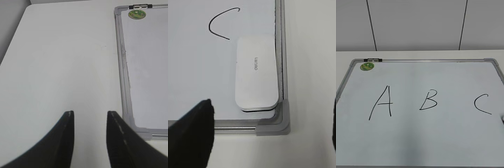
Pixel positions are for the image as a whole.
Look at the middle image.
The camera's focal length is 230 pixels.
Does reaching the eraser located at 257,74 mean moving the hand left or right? left
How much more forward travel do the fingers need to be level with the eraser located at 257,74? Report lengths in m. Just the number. 0.235
